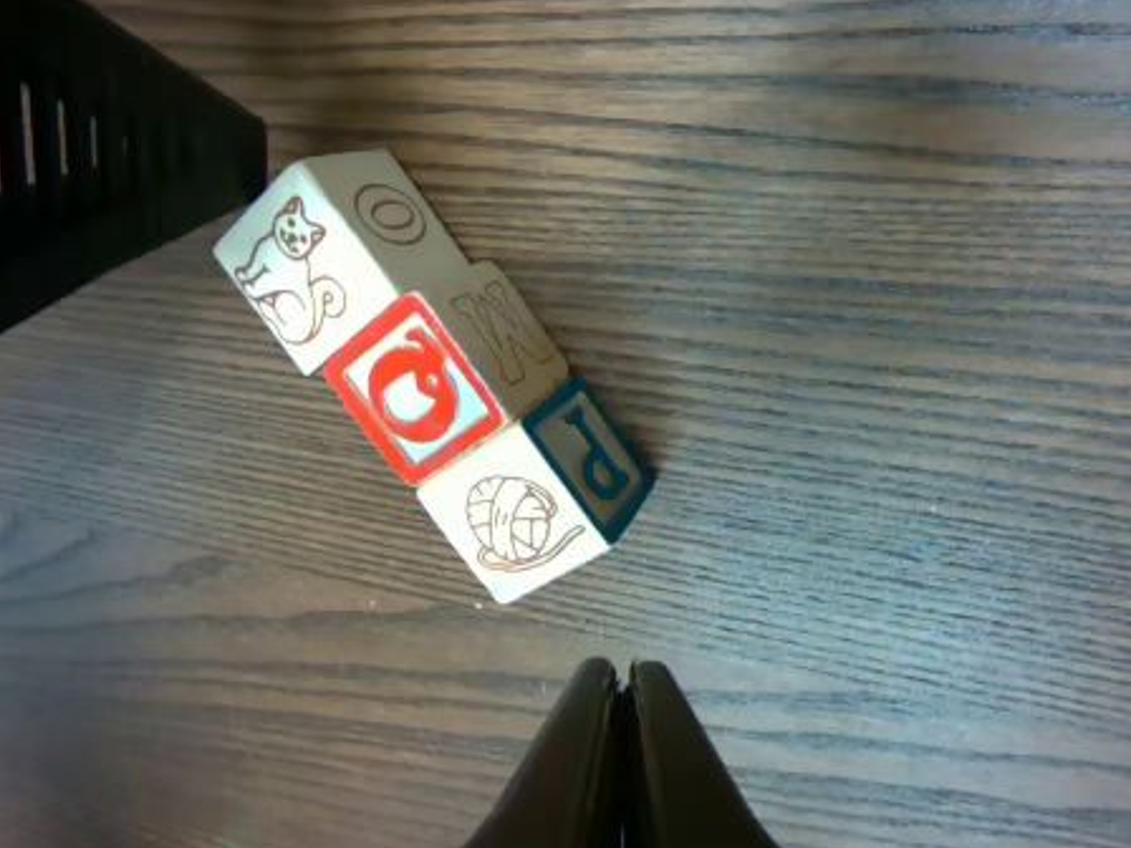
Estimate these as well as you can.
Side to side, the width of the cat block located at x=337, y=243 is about 3.9 cm.
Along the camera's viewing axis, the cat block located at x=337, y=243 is 14.6 cm out.
